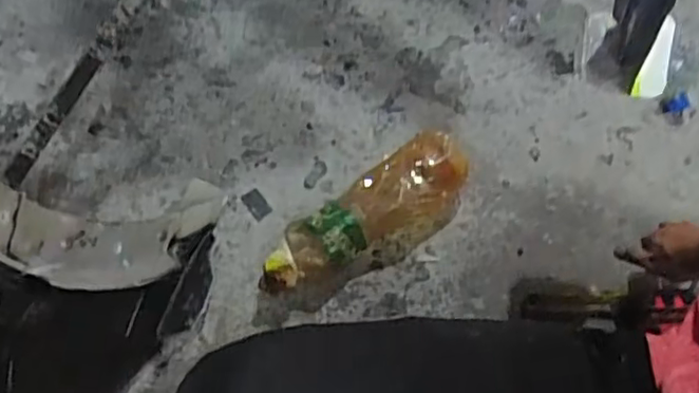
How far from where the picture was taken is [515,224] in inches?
37.22

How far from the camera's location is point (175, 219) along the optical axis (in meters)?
0.808

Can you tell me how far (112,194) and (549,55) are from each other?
0.700 metres

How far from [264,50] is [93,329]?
513 millimetres

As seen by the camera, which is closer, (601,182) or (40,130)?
(40,130)

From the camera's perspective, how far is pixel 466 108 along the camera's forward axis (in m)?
1.043

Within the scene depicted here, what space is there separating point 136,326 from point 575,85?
72.2 cm

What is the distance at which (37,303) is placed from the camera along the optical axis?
613mm

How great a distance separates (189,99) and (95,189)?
0.625 ft

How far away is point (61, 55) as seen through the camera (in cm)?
106.7

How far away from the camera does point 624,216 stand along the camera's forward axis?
93.6 centimetres

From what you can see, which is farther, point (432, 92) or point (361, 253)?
point (432, 92)

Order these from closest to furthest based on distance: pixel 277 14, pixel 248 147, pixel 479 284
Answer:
1. pixel 479 284
2. pixel 248 147
3. pixel 277 14

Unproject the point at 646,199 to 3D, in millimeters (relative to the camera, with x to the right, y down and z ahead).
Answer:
(413, 4, 954)

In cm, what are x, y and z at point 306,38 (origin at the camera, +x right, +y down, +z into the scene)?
(-6.9, -25.3, 110.1)

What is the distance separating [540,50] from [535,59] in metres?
0.020

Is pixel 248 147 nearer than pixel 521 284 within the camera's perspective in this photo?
No

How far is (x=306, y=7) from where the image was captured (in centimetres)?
113.5

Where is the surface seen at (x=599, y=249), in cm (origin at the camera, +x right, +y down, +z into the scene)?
(33.1, 7.1, 91.0)

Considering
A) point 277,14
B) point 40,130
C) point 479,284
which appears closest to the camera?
point 40,130

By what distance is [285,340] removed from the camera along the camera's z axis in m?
0.489

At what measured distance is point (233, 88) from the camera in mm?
1039

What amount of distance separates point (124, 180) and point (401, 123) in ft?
1.339
